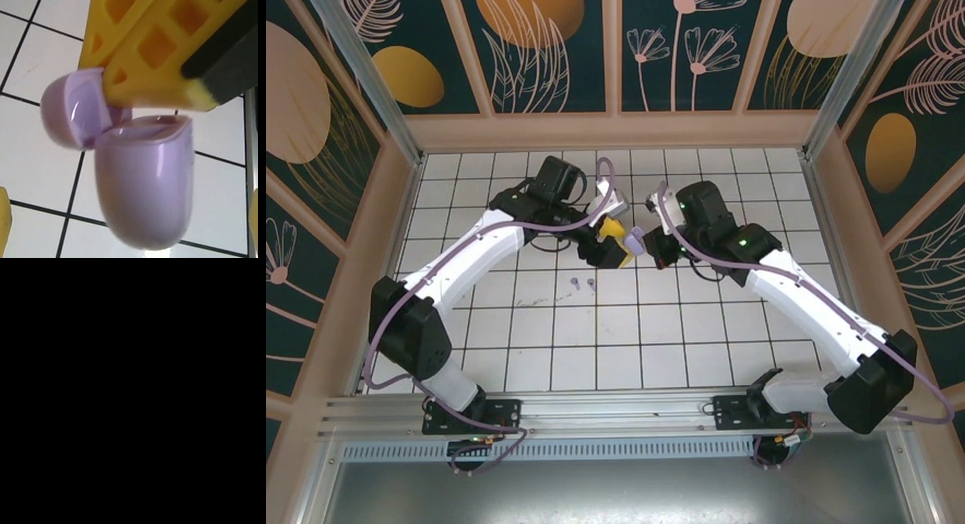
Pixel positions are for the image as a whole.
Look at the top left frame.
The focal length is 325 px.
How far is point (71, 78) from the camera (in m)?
0.081
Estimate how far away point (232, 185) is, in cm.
37.8
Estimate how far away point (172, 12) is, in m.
0.086
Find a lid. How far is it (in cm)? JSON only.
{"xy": [75, 119], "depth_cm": 7.8}
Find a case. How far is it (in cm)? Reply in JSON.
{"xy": [140, 186], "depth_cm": 6.8}
